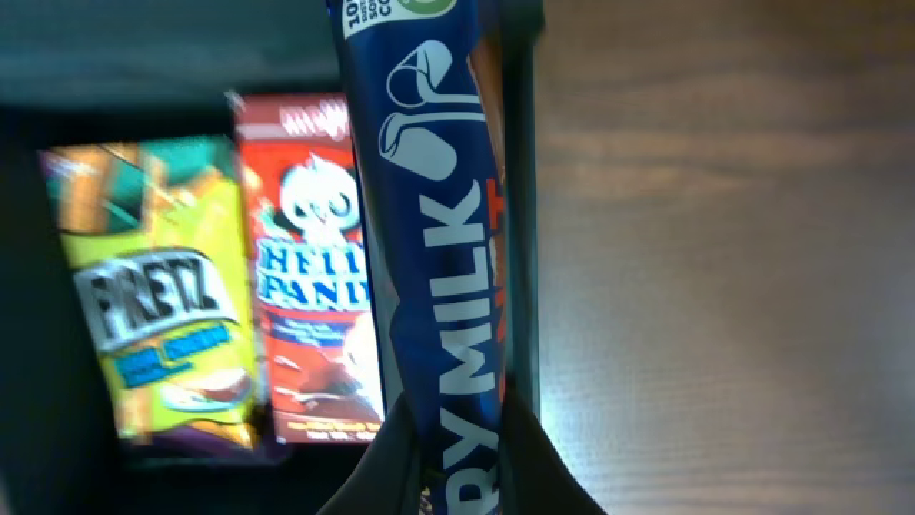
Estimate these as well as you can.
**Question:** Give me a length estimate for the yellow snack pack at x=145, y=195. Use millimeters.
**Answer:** 131 mm

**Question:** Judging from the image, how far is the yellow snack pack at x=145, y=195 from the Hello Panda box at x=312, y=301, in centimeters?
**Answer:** 8.1 cm

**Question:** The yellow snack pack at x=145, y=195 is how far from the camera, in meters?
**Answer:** 0.183 m

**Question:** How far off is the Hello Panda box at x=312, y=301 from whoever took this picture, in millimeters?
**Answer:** 176 mm

